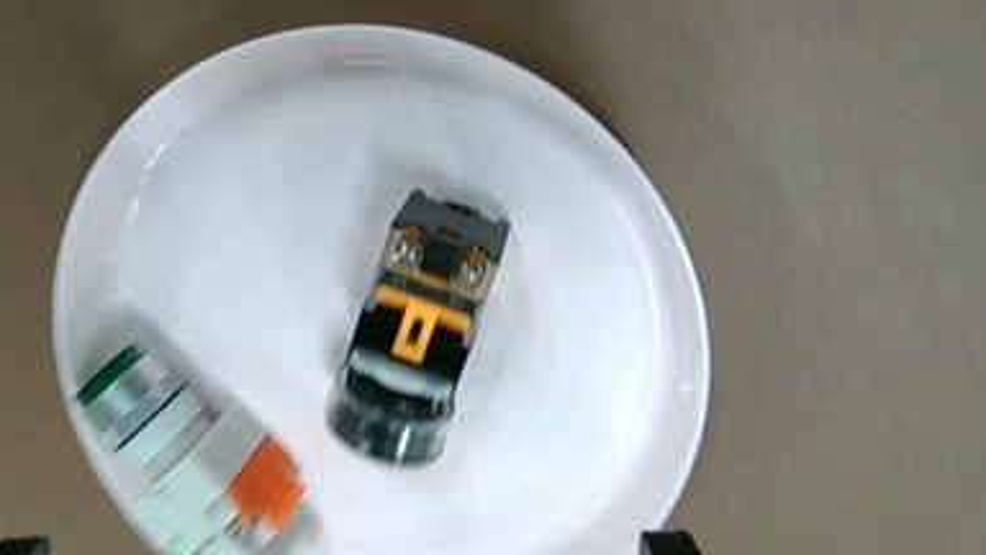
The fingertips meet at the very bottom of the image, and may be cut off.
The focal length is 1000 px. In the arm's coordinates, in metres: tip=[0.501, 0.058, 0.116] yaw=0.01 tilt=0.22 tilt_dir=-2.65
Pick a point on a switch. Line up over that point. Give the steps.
Switch: at (419, 327)
Where the gripper would land: (431, 357)
Gap right in the picture ≈ -0.003 m
Gap up in the picture ≈ 0.007 m
Picture right, in the arm's axes = (cos(yaw), sin(yaw)) = (cos(0.01), sin(0.01)) = (1.000, 0.010)
Picture up, in the arm's axes = (-sin(yaw), cos(yaw)) = (-0.010, 1.000)
Move = gap right × picture right + gap up × picture up = -0.003 × (1.000, 0.010) + 0.007 × (-0.010, 1.000) = (-0.003, 0.007) m
Target = tip + move = (0.501, 0.058) + (-0.003, 0.007) = (0.498, 0.065) m
Length of the move = √((-0.003)² + 0.007²) = 0.008 m
Lined up already (within 0.02 m)? 0.008 < 0.02, so yes
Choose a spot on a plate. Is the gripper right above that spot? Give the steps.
Plate: at (586, 337)
Where the gripper would land: (431, 357)
Gap right in the picture ≈ 0.038 m
Gap up in the picture ≈ -0.005 m (measured parallel to the ground, though from here the point appears above the landing spot)
Picture right, in the arm's axes = (cos(yaw), sin(yaw)) = (cos(0.01), sin(0.01)) = (1.000, 0.010)
Picture up, in the arm's axes = (-sin(yaw), cos(yaw)) = (-0.010, 1.000)
Move = gap right × picture right + gap up × picture up = 0.038 × (1.000, 0.010) + (-0.005) × (-0.010, 1.000) = (0.038, -0.005) m
Target = tip + move = (0.501, 0.058) + (0.038, -0.005) = (0.539, 0.053) m
Length of the move = √(0.038² + (-0.005)²) = 0.038 m
Lined up (within 0.02 m)? 0.038 ≥ 0.02, so no
